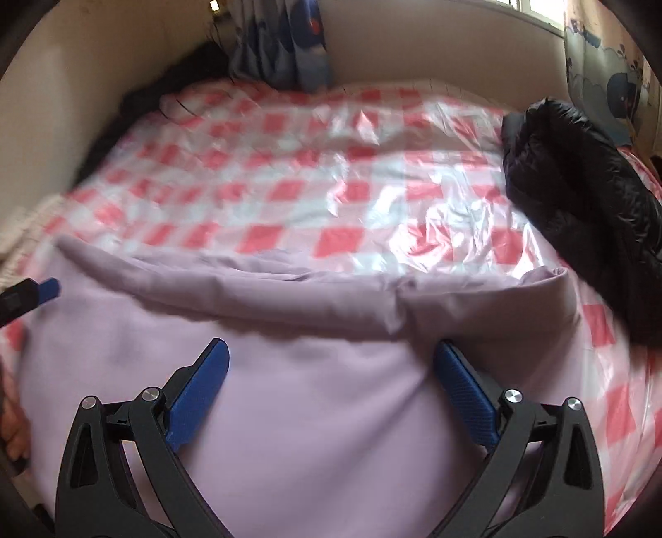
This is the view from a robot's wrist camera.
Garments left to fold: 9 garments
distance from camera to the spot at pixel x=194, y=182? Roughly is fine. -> 48 centimeters
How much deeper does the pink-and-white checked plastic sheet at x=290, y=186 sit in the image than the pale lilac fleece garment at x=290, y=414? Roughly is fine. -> 32 centimeters
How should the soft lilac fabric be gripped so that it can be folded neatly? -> Pinch its edge gently and lift slowly
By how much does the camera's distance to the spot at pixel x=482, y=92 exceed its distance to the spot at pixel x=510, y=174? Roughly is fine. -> 27 centimeters
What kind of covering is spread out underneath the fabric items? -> A shiny checked plastic sheet
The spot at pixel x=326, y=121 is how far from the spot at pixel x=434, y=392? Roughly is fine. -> 57 centimeters
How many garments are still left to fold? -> 9 garments
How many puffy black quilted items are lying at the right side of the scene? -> There is one puffy black quilted item.
